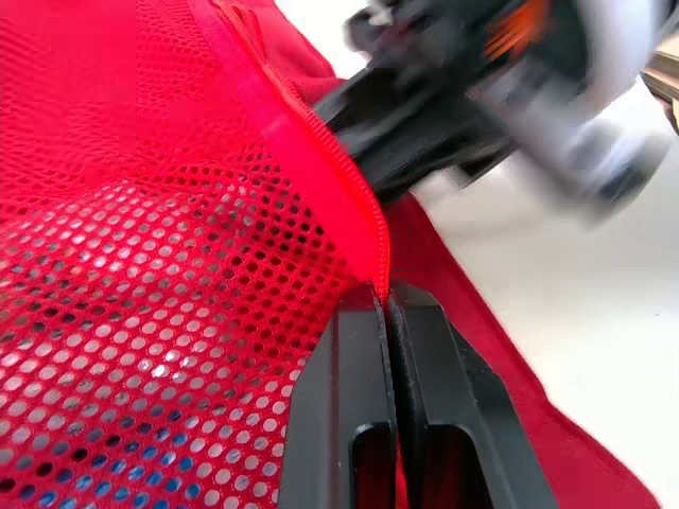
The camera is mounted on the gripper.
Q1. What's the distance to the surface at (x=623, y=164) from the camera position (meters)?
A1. 0.091 m

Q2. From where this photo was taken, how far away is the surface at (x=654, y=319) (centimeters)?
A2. 15.9 cm

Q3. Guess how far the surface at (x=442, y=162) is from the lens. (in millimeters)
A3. 123 mm

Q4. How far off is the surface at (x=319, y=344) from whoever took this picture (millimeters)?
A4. 70 mm

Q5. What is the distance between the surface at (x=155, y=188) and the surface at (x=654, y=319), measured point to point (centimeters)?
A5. 18.6 cm

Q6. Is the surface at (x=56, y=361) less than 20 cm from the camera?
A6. Yes

